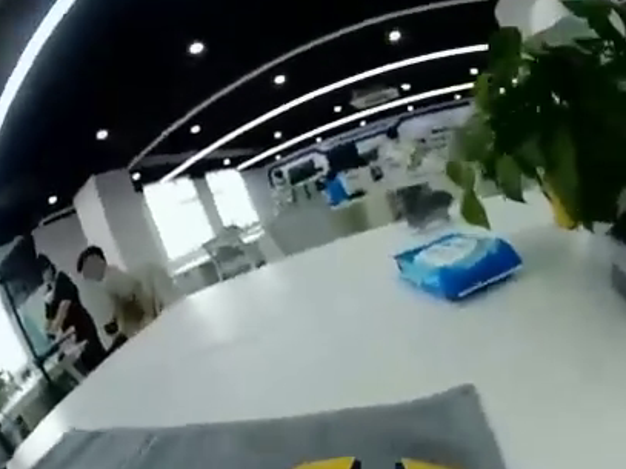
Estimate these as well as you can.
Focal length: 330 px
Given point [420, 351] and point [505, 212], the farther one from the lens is point [505, 212].
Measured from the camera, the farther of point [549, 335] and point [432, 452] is point [549, 335].
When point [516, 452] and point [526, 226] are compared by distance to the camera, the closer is point [516, 452].
